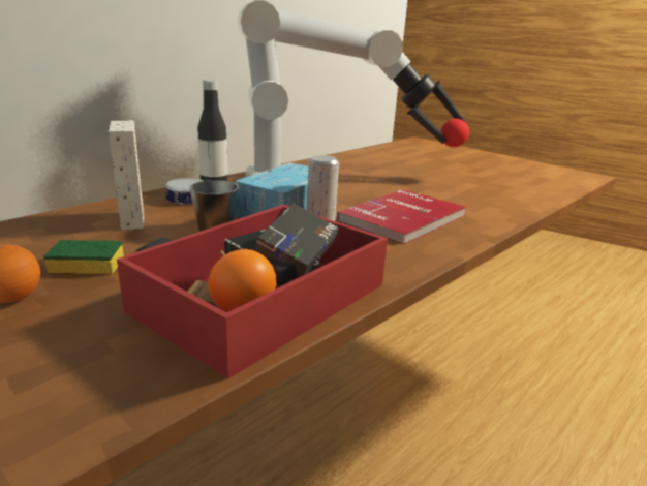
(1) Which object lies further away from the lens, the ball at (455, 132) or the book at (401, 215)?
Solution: The ball
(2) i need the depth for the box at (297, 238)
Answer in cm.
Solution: Approximately 65.6 centimeters
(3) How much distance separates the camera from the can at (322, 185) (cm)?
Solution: Approximately 88.3 centimeters
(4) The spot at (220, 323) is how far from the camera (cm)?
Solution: Approximately 51.3 centimeters
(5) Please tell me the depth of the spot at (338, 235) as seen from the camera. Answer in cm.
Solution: Approximately 77.0 centimeters
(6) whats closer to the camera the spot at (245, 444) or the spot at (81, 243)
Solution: The spot at (81, 243)
